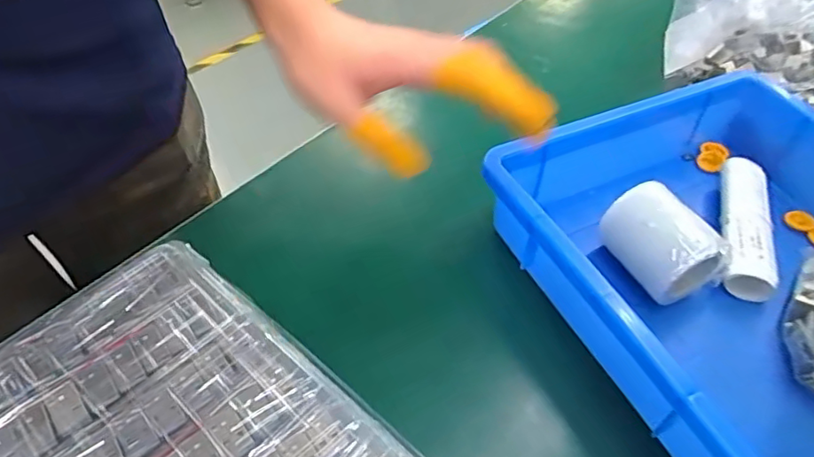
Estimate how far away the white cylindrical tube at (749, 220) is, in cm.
38.9
